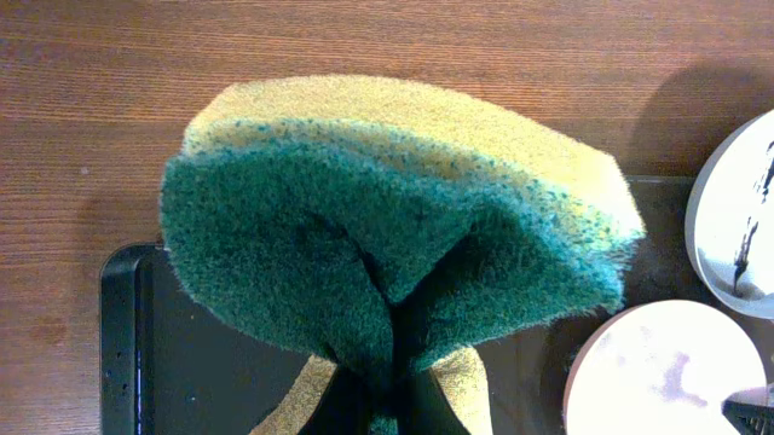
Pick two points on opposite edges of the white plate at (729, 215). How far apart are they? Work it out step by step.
Actual size ≈ 14.9 cm
Opposite edges: (729, 137), (729, 306)
Apparent size = 306 - 137 = 169 px
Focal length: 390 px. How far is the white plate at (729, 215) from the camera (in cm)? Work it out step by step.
Distance = focal length × actual size / apparent size = 390 × 14.9 / 169 = 34.4 cm
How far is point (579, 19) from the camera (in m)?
0.34
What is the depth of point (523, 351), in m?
0.34
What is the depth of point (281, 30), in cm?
30.6
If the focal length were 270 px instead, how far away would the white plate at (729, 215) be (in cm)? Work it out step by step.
Distance = focal length × actual size / apparent size = 270 × 14.9 / 169 = 23.8 cm
